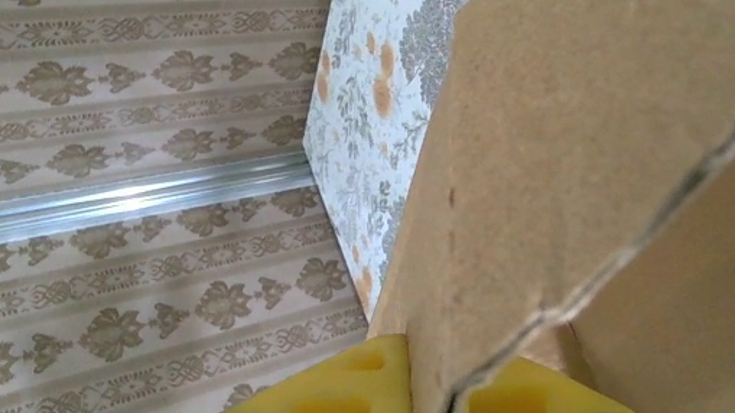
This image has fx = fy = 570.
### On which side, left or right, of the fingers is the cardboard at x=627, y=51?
I'd say right.

